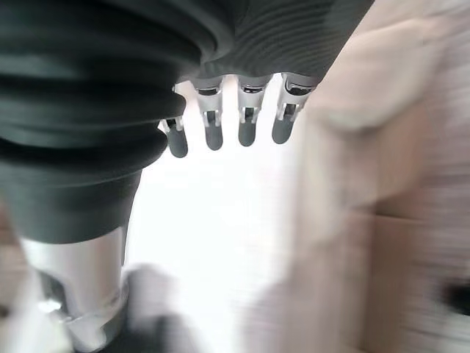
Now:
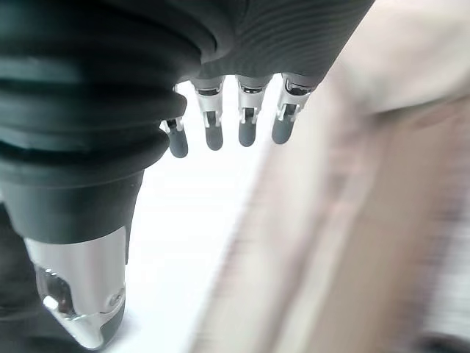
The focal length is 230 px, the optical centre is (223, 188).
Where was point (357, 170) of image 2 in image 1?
[354, 182]
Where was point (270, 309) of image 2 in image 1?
[336, 315]
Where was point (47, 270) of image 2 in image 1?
on the gripper
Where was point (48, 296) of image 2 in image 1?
on the gripper
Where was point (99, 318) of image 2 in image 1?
on the gripper
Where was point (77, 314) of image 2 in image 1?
on the gripper
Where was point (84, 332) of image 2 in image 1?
on the gripper
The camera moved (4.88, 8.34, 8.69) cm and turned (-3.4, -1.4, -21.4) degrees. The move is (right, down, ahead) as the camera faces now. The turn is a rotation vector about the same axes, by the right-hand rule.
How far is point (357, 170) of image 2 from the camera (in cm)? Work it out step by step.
Match in image 1: (354, 182)
Lens distortion: small
With the camera's turn undone = (354, 182) rotated by (3.4, 1.4, 21.4) degrees = (357, 218)
Shift in y = 218 - 170 = 48 px
Pixels from centre = 218 - 188 = 30 px
Depth = (focal length * move down - pixels from centre * move ahead) / shift = (230 * 8.34 - 30 * 8.69) / 48 = (1918.2 - 260.7) / 48 = 1657.5 / 48 = 34.5 cm
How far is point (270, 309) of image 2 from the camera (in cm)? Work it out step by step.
Match in image 1: (336, 315)
Lens distortion: small
With the camera's turn undone = (336, 315) rotated by (3.4, 1.4, 21.4) degrees = (288, 331)
Shift in y = 331 - 309 = 22 px
Pixels from centre = 331 - 188 = 143 px
Depth = (focal length * move down - pixels from centre * move ahead) / shift = (230 * 8.34 - 143 * 8.69) / 22 = (1918.2 - 1242.67) / 22 = 675.53 / 22 = 30.7 cm
